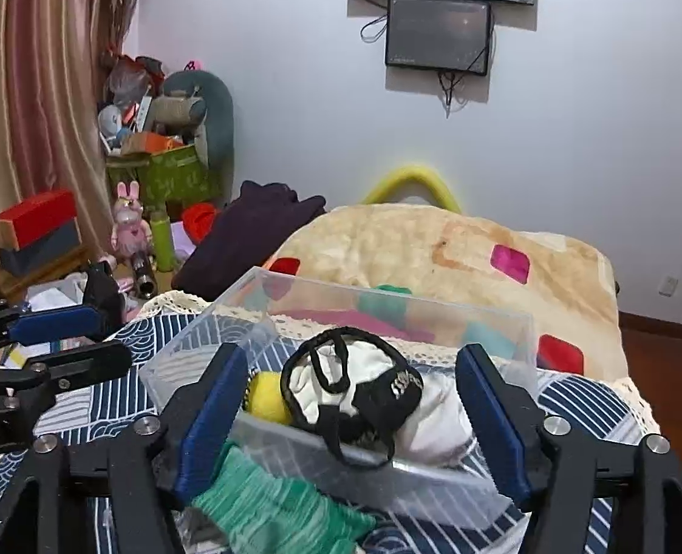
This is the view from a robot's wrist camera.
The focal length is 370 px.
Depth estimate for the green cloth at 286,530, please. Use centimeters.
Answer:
15.7 cm or so.
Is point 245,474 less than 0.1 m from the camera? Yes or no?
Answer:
No
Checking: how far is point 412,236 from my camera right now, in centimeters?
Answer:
Estimated at 75.2 cm.
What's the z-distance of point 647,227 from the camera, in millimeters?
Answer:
1178 mm.
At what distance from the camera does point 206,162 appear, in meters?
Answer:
It's about 1.603 m away.
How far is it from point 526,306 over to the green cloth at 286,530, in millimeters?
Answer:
Just about 565 mm.
